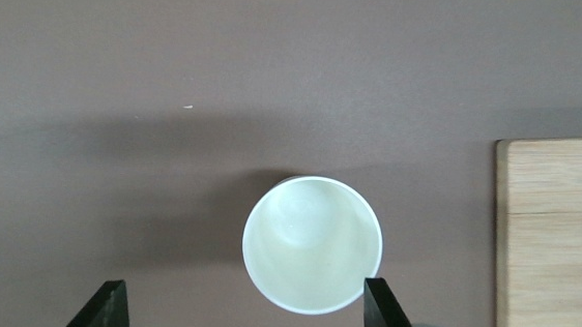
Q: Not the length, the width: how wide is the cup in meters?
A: 0.077
